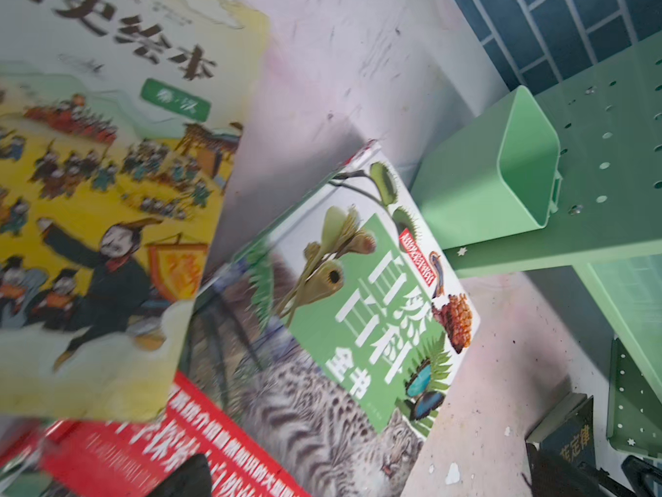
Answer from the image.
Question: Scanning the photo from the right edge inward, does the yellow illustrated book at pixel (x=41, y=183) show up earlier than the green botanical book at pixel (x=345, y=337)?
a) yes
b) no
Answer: b) no

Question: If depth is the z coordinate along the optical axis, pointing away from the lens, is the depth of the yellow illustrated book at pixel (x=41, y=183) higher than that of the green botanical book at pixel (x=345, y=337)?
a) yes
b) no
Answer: b) no

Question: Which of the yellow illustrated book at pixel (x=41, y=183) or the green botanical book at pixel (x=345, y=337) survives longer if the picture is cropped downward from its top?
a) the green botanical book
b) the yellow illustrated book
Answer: a) the green botanical book

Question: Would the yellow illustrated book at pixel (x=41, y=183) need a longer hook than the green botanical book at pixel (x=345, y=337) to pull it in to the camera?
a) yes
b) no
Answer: b) no

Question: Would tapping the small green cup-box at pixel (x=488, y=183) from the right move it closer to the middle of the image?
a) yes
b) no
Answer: a) yes

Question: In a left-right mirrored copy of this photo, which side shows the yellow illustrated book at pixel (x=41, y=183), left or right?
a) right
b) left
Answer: a) right

